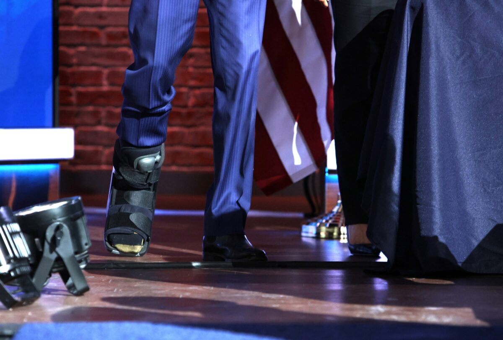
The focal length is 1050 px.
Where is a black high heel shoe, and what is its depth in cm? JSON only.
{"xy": [362, 248], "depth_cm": 458.3}
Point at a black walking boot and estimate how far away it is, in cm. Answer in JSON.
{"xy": [131, 199], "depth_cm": 437.5}
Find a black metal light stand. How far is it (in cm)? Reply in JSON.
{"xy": [58, 241], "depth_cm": 337.1}
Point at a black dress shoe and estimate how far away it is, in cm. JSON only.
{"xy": [231, 249], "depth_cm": 426.7}
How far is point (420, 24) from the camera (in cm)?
396.6
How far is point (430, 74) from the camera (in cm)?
388.3
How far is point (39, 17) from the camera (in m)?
6.646
